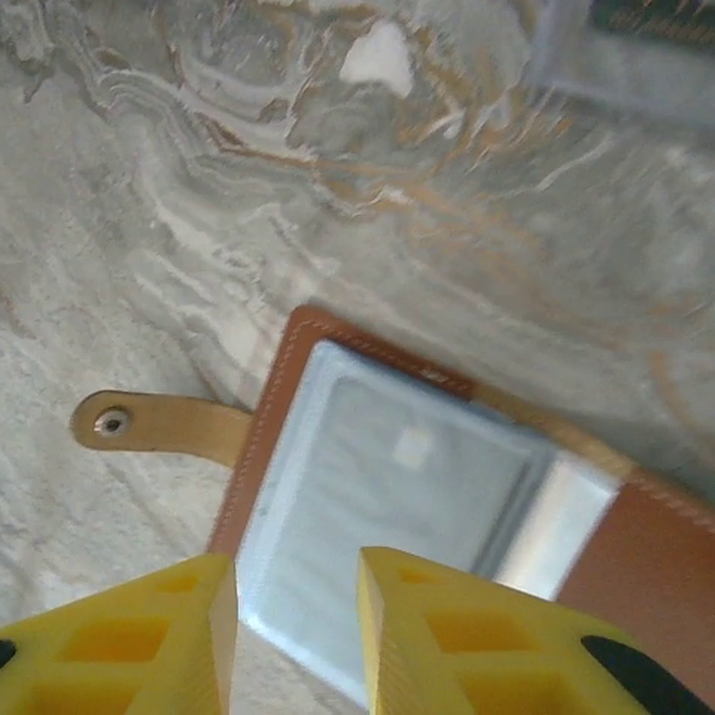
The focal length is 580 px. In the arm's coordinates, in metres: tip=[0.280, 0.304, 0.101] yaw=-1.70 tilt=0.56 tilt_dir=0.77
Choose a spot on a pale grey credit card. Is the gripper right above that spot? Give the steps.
Pale grey credit card: pixel (401, 484)
Spot straight below the gripper: (413, 462)
Offset right in the picture ≈ -0.003 m
Offset up in the picture ≈ -0.007 m
Picture right, in the arm's axes = (cos(yaw), sin(yaw)) = (cos(-1.70), sin(-1.70)) = (-0.129, -0.992)
Picture up, in the arm's axes = (-sin(yaw), cos(yaw)) = (0.992, -0.129)
Move = offset right × picture right + offset up × picture up = -0.003 × (-0.129, -0.992) + (-0.007) × (0.992, -0.129) = (-0.007, 0.004) m
New position = tip + move = (0.280, 0.304) + (-0.007, 0.004) = (0.273, 0.308) m
Length of the move = √((-0.007)² + 0.004²) = 0.008 m
Lined up (within 0.02 m)? 0.008 < 0.02, so yes
